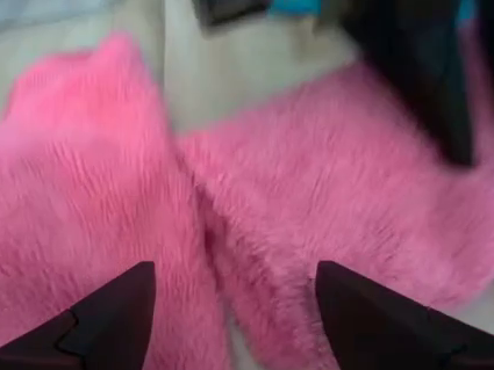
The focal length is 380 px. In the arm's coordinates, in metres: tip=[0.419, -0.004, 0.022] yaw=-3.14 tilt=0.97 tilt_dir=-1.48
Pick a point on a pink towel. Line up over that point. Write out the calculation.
Pink towel: pixel (233, 269)
Going straight down, the gripper lands at: (245, 287)
Gap right in the image ≈ -0.003 m
Gap up in the image ≈ 0.006 m
Image right, in the arm's axes = (cos(yaw), sin(yaw)) = (cos(-3.14), sin(-3.14)) = (-1.000, -0.002)
Image up, in the arm's axes = (-sin(yaw), cos(yaw)) = (0.002, -1.000)
Move = gap right · image right + gap up · image up = -0.003 · (-1.000, -0.002) + 0.006 · (0.002, -1.000) = (0.003, -0.006) m
Target = tip + move = (0.419, -0.004) + (0.003, -0.006) = (0.422, -0.010) m
Distance to move = √(0.003² + (-0.006)²) = 0.007 m
Lined up already (within 0.02 m)? 0.007 < 0.02, so yes
